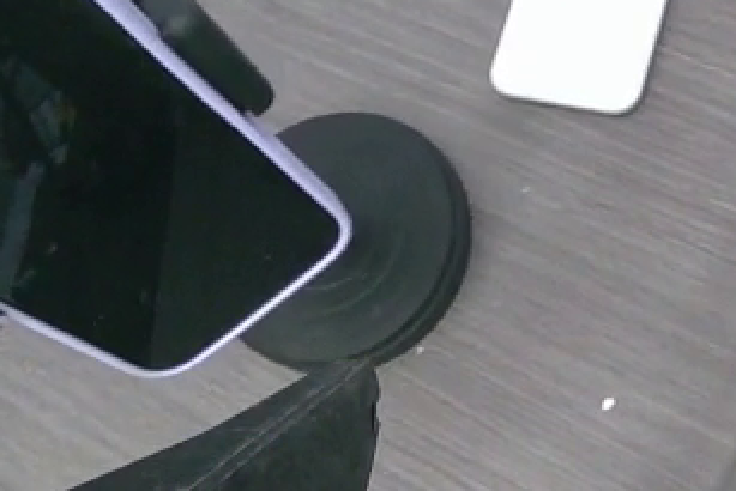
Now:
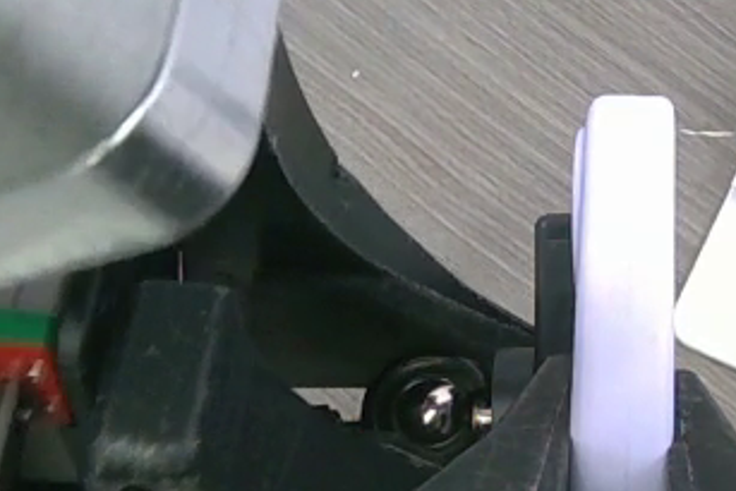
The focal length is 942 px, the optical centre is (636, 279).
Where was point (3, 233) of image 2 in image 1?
out of view
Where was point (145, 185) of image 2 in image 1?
out of view
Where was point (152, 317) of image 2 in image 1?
out of view
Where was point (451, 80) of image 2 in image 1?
out of view
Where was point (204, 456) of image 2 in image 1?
out of view
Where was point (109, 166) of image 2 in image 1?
out of view
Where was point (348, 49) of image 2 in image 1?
out of view
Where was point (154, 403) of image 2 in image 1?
out of view
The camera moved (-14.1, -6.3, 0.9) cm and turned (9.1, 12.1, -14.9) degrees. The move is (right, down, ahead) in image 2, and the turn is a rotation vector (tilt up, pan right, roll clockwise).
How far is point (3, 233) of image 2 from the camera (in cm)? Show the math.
In image 1: out of view, so can't triangulate
Depth by eye: about 7.0 cm
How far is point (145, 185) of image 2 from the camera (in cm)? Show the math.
In image 1: out of view, so can't triangulate
Depth by eye: about 6.7 cm
